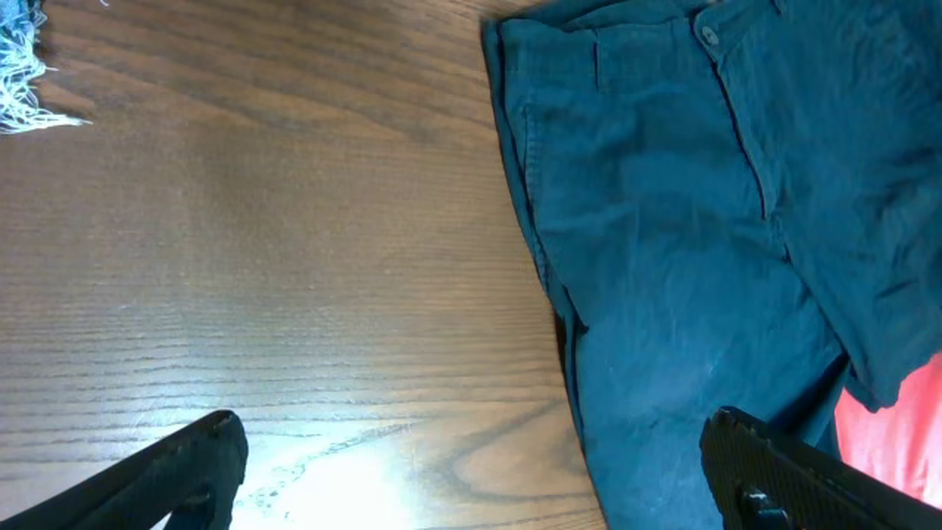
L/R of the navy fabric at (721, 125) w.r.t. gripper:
right
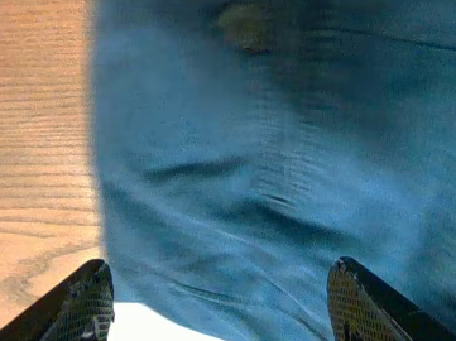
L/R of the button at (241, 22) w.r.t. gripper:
right
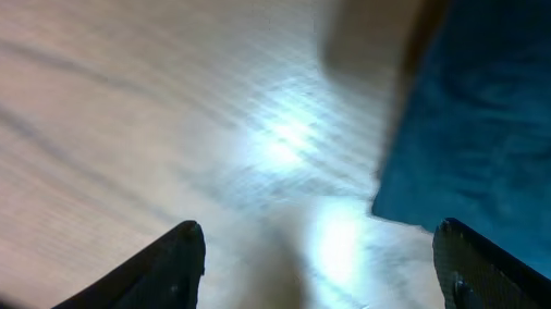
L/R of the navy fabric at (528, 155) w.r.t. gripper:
right
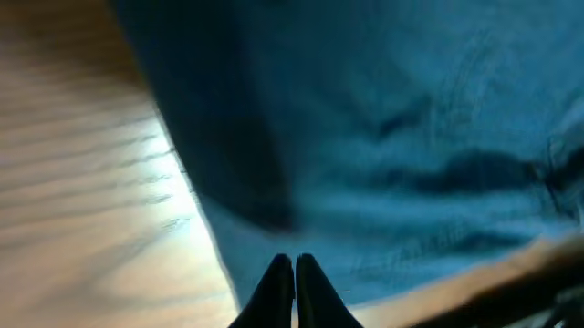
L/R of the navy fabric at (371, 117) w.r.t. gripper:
right
